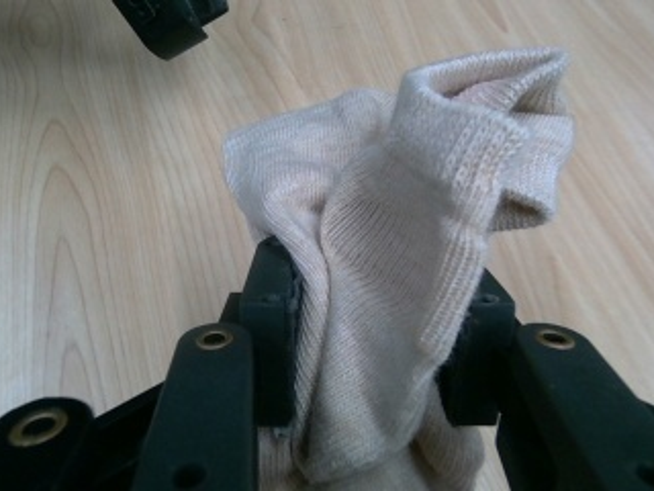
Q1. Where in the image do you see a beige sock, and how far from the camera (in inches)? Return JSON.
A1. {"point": [401, 234], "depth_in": 3.1}

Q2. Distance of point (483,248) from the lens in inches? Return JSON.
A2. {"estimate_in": 2.8}

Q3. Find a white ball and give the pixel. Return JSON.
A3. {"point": null}

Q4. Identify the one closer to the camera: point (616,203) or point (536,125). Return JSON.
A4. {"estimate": "point (536,125)"}

